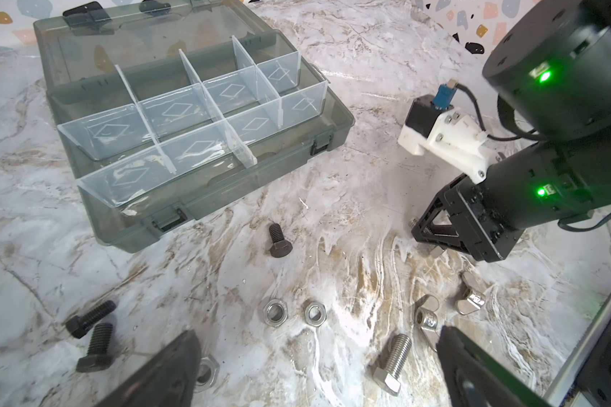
Q: Going by the photo, to move the grey organizer box seen at x=191, y=113 to where the matte black hex screw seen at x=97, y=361 is, would you go right or left?
A: left
Q: Measured from the camera, is the matte black hex screw closer or farther than the grey organizer box seen at x=191, y=113?
A: closer
Q: For the gripper to move toward the matte black hex screw, is the correct image-space direction up or down?
A: down
